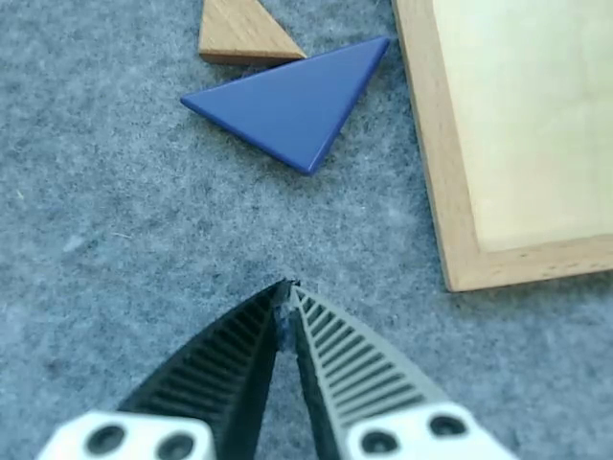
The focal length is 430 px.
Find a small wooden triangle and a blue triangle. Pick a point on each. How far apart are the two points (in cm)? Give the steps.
Small wooden triangle: pixel (244, 29), depth ~ 13.2 cm
Blue triangle: pixel (292, 101), depth ~ 12.7 cm
Difference in the image plane ~ 2.7 cm
Depth difference = 13.2 - 12.7 = 0.5 cm
Total distance = sqrt(difference in the image plane**2 + depth difference**2) = sqrt(2.7**2 + 0.5**2) = 2.7 cm
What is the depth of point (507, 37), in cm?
12.7
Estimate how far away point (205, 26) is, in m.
0.133
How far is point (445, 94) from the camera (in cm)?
12.5
